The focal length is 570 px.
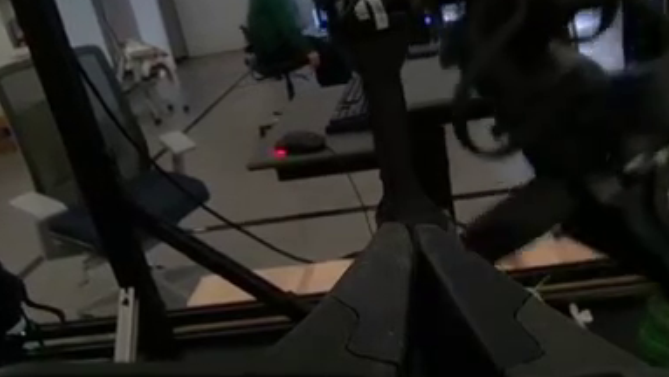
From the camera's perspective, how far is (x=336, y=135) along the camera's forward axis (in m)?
1.292

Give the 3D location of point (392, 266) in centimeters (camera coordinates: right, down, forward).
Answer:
(0.9, 1.1, 8.4)

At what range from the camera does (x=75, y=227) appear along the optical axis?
6.209ft

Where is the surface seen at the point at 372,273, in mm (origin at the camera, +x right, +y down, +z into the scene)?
(6, 12, 82)

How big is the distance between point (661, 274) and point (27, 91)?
2.236 meters

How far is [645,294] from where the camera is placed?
2.282 ft

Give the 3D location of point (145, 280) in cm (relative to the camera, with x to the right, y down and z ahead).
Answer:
(-24.6, 11.9, 76.5)

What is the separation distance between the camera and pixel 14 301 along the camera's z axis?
85.4 cm

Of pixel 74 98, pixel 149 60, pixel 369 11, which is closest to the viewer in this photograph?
pixel 369 11

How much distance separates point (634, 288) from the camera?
69.9cm

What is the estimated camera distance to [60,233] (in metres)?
1.884

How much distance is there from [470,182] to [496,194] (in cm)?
24.8

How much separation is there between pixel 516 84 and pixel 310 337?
0.292 meters

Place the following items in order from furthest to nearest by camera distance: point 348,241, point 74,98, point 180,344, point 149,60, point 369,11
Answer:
point 149,60
point 348,241
point 180,344
point 74,98
point 369,11

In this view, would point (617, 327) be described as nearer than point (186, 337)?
Yes

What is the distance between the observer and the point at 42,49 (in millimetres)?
636

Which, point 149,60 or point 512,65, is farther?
point 149,60

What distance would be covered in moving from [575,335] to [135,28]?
6.067 m

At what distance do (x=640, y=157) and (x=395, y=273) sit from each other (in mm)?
277

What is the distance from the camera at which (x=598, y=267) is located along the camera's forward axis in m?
0.750

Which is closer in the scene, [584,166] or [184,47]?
[584,166]

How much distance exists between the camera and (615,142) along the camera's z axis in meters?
0.305

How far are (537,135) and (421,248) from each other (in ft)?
0.832
